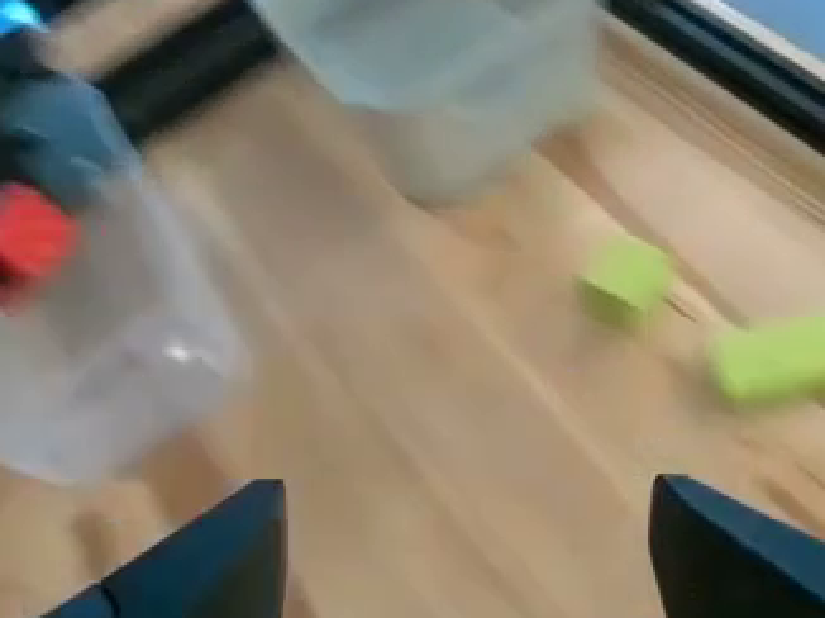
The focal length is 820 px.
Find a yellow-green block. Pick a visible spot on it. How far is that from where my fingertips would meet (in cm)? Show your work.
Where the fingertips would meet: at (479, 510), depth ~ 10.9 cm
Yellow-green block: at (808, 355), depth ~ 33.3 cm
Ahead = object depth - fingertip depth = 33.3 - 10.9 = 22.4 cm
Right of the fingertips ~ 15.6 cm
Down from the fingertips ~ -2.5 cm
Straight-line distance = sqrt(ahead**2 + right**2 + down**2) = sqrt(22.4**2 + 15.6**2 + (-2.5)**2) = 27.4 cm
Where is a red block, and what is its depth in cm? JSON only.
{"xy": [21, 229], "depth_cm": 32.4}
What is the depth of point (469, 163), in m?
0.425
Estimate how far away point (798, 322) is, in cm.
34.1
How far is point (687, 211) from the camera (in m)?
0.403
